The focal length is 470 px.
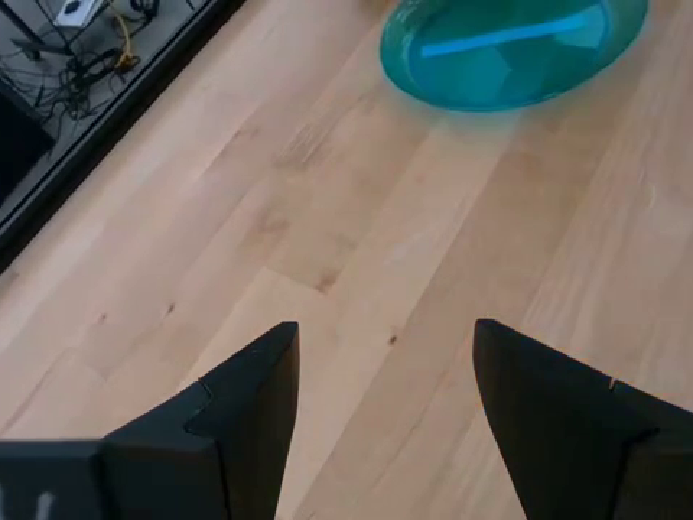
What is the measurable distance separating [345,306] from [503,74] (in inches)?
6.96

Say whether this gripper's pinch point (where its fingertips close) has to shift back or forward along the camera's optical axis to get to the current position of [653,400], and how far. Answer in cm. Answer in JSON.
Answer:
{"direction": "back", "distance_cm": 4.3}

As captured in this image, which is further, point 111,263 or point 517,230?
point 111,263

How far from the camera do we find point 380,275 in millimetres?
246

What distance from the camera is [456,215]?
0.249 meters

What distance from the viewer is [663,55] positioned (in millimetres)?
259

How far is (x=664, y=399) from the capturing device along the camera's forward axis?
17.7 cm

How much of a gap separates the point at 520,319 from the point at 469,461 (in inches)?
2.57

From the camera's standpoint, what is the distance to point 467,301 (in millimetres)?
223

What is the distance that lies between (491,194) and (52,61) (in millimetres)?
3321

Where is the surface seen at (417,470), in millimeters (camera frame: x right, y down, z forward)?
(29, 87, 192)

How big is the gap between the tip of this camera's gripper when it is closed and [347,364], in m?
0.120

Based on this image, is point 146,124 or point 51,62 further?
point 51,62

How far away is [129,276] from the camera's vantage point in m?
0.308

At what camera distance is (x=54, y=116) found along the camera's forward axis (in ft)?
8.172

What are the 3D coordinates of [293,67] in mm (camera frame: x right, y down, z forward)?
(-42, -152, 368)

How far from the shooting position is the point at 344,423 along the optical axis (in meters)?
0.211

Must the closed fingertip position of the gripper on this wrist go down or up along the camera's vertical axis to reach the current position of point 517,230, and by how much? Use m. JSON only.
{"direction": "up", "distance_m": 0.035}

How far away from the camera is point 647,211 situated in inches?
8.54

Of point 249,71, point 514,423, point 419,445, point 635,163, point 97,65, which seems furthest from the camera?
point 97,65

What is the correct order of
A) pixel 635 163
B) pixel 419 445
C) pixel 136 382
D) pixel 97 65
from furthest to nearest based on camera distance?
pixel 97 65, pixel 136 382, pixel 635 163, pixel 419 445

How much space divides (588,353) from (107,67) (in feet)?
9.891

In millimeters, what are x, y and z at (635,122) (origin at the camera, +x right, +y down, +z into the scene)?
(150, -72, 243)

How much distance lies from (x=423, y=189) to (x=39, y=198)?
0.306 metres

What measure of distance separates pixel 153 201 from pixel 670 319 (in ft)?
1.045

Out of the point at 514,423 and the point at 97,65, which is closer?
the point at 514,423

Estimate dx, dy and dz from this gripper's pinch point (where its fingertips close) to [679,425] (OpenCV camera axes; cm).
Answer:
(3.4, 0.1, -5.0)
